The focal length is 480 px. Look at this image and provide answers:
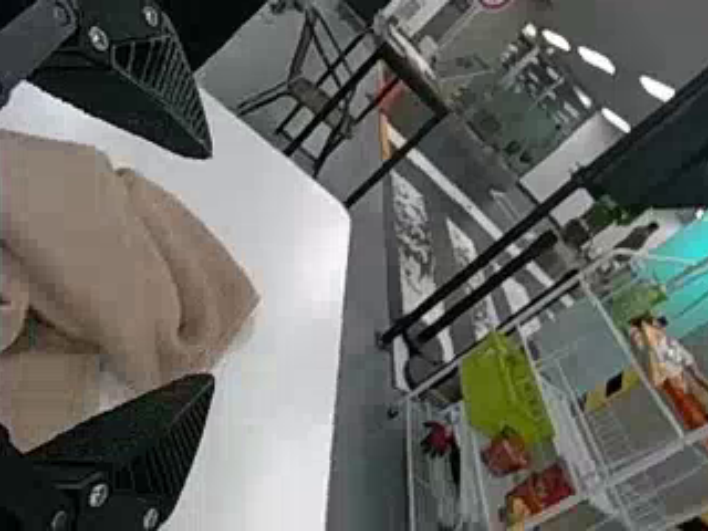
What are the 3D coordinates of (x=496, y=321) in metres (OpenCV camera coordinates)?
(1.113, 0.438, 3.650)

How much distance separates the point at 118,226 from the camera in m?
0.351

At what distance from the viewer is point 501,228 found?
6.187 metres

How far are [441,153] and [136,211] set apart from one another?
249.84 inches

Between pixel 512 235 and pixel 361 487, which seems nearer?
pixel 361 487

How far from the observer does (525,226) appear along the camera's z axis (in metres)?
1.928

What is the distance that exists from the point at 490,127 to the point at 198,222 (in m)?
7.620

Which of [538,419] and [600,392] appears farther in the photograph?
[600,392]

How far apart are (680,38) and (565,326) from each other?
159.07 inches

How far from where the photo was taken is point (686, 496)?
5.047 ft

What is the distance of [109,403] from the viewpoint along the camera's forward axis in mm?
321

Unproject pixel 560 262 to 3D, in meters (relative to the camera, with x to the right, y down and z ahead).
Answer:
(3.263, -0.053, 7.291)

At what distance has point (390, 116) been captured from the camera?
5.896m

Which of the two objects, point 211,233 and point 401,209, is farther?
point 401,209

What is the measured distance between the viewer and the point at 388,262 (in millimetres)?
2921

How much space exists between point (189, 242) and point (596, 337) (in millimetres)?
2200

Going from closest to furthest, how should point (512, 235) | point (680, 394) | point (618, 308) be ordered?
1. point (680, 394)
2. point (618, 308)
3. point (512, 235)

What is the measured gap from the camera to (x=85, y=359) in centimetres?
32.8

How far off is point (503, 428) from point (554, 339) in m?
1.092

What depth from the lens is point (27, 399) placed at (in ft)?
0.953

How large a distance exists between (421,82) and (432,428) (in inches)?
49.58

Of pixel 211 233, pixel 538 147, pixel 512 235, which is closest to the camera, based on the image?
pixel 211 233

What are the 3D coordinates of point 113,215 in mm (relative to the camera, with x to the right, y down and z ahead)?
(-168, -35, 354)
